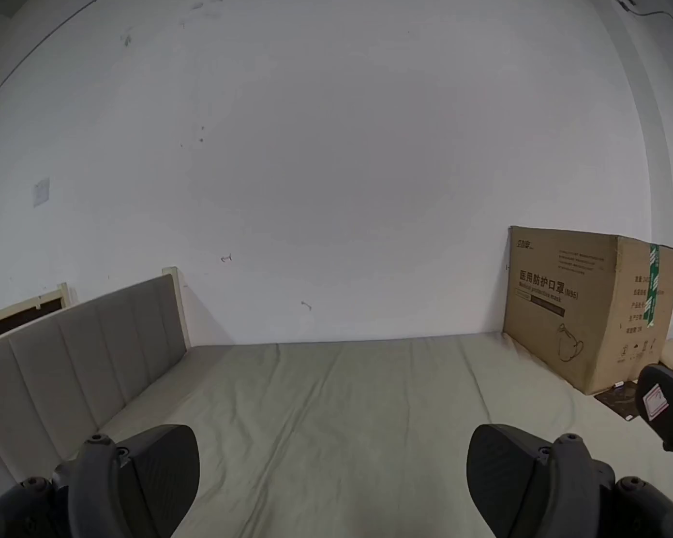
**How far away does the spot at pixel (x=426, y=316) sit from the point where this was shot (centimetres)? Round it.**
114 cm

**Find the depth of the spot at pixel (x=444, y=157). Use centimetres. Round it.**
106 cm

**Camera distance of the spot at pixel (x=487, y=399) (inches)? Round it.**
25 in

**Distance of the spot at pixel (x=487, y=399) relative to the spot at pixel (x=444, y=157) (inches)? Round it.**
37 in

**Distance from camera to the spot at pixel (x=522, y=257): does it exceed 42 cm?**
yes

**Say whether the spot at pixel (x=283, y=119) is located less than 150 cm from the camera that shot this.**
yes

